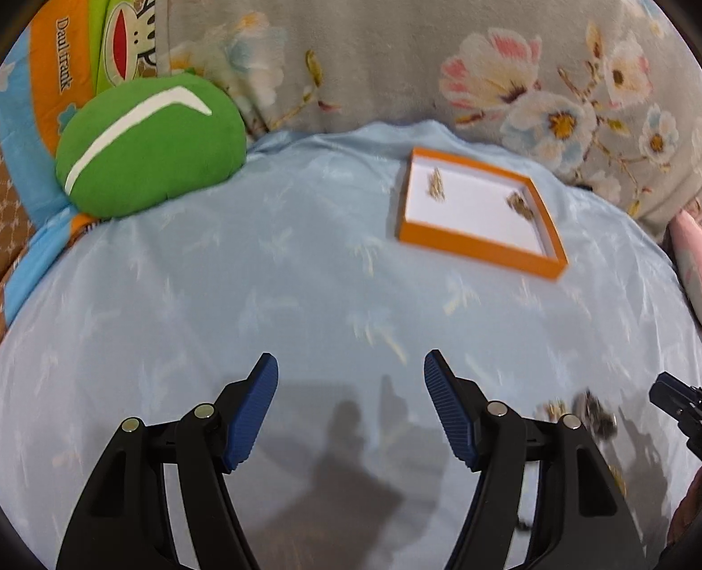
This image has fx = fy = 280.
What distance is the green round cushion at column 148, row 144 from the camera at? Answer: Looks like 11.2 in.
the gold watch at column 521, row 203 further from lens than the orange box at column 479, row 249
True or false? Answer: true
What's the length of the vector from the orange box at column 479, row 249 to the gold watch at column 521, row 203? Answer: Approximately 6.7 in.
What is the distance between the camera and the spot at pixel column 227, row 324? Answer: The spot at pixel column 227, row 324 sits about 7.7 in away.
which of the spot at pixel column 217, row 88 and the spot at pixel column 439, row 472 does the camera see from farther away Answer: The spot at pixel column 217, row 88 sits farther back.
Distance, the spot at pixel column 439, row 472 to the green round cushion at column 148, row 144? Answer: Looks like 19.6 in.
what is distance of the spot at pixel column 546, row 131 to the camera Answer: Its depth is about 14.6 in.
